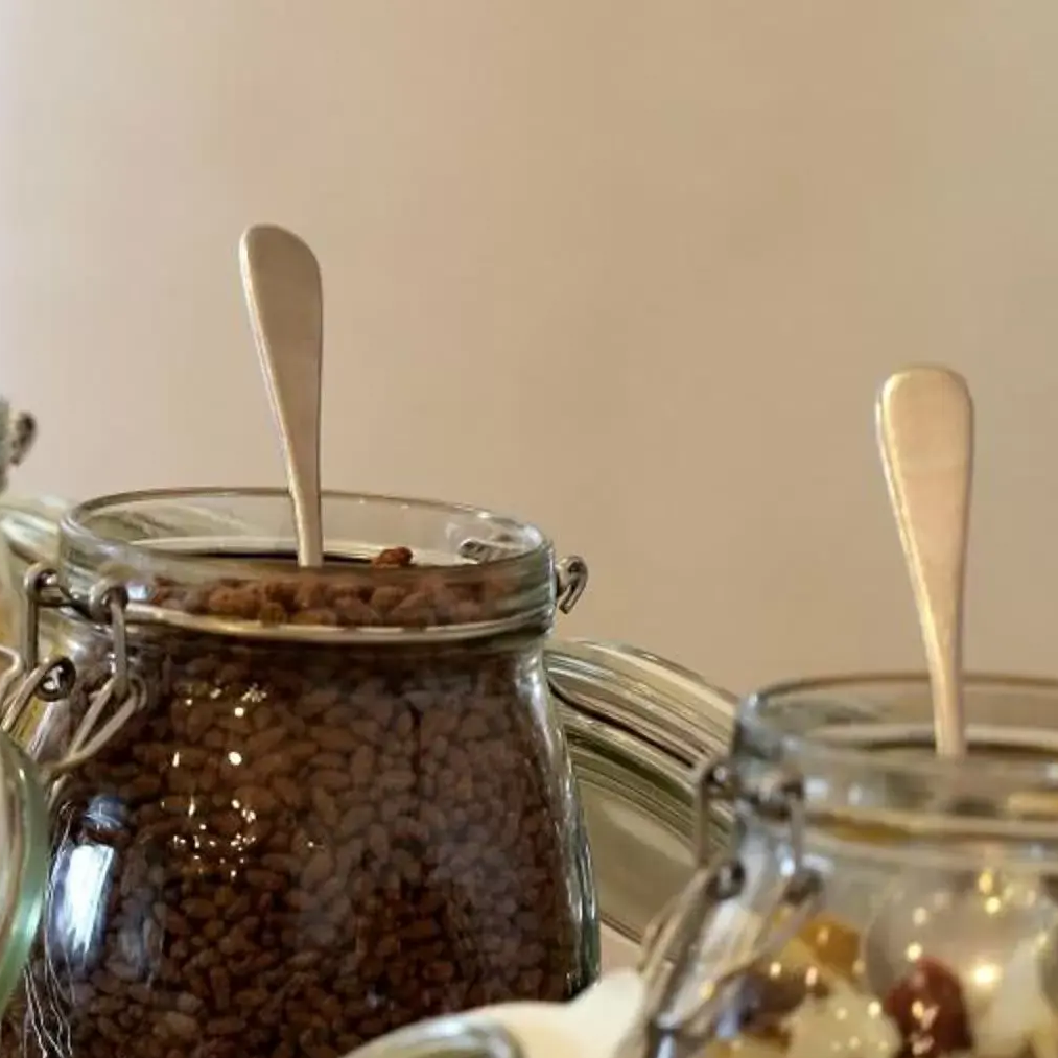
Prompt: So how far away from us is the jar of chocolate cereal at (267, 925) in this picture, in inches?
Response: 45.3 in.

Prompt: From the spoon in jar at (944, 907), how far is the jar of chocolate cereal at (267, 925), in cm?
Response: 15.5 cm.

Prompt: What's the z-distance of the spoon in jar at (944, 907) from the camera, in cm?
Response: 103.1 cm.

